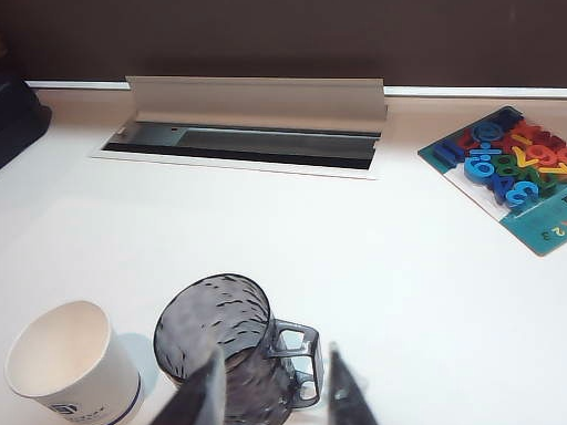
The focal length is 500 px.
Which direction, left or right as seen in the image, should the dark mug @ 223,310 be nudged to get it farther from the paper cup @ 68,362?
Answer:
right
Suppose the picture is shown in a mirror. Does the paper cup @ 68,362 then appear on the right?
Answer:
yes
